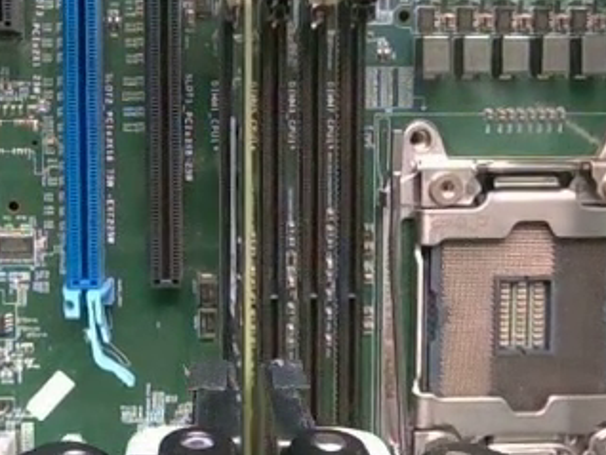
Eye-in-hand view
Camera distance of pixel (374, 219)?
20.5 cm.

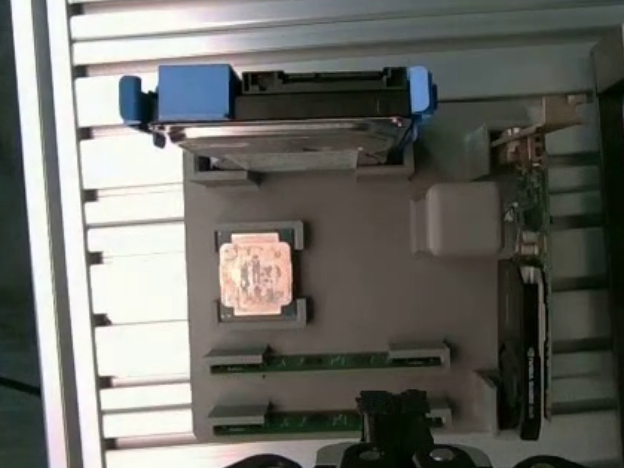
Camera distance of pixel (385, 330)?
36.2 cm.

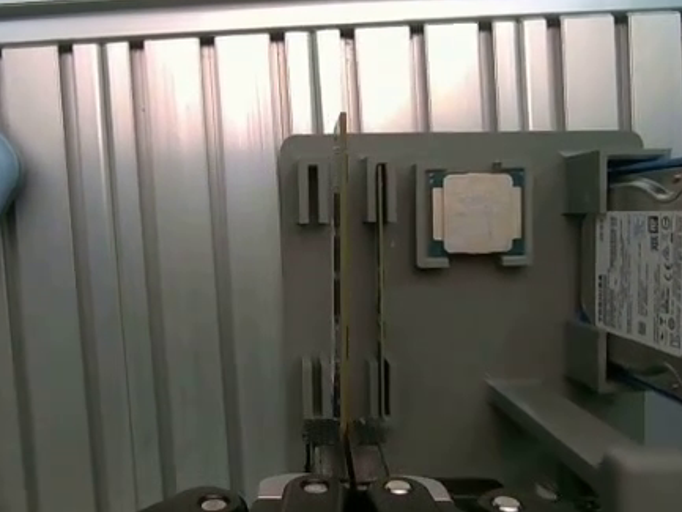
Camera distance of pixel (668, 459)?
23.1 cm.

